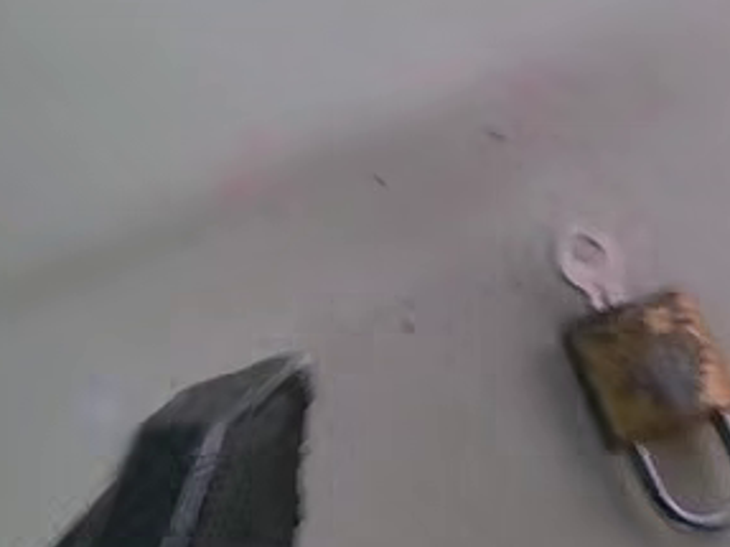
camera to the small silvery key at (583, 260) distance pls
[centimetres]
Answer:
17.8 cm
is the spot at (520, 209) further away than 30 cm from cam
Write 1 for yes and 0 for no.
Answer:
0
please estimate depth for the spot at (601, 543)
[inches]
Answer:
5.8 in
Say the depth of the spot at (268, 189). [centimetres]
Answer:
17.5 cm
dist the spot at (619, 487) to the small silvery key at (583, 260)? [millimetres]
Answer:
43 mm
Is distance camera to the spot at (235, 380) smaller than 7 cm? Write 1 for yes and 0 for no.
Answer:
0
